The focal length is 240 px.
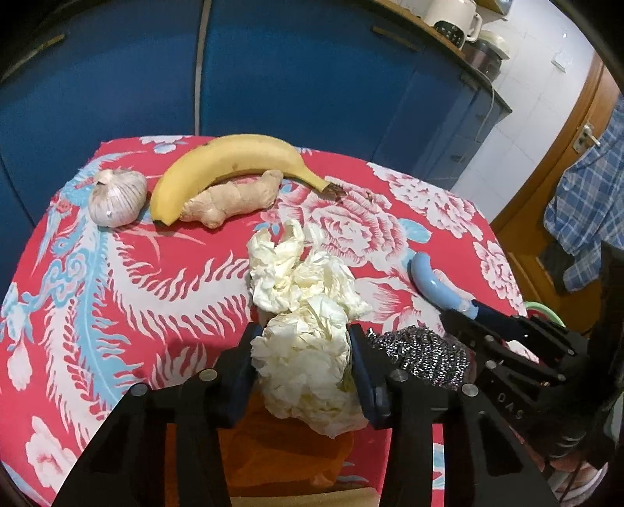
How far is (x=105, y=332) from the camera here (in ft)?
0.344

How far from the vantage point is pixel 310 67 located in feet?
1.047

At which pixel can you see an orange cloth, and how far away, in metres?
(280, 449), 0.083 metres

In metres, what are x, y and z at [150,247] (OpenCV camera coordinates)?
(-0.111, -0.013, 0.145)

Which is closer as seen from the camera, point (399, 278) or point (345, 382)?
point (345, 382)

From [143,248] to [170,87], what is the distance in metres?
0.286

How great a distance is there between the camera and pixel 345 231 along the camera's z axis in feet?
0.640

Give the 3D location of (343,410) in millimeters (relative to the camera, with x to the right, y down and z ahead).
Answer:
(15, 61, 88)

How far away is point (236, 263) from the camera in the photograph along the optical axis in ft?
0.509

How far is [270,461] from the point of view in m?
0.076

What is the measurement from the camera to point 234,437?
0.084m

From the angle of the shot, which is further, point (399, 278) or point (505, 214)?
point (505, 214)

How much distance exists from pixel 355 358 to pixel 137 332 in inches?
4.79

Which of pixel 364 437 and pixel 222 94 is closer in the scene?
pixel 364 437

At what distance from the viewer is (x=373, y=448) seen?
0.106m

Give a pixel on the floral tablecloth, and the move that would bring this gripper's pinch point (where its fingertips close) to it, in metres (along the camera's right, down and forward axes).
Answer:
(116, 296), offset (-0.123, -0.015, -0.011)

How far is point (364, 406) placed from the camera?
2.91 inches

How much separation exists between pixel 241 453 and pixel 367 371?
0.065 meters

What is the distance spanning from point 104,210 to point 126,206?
1.8 cm
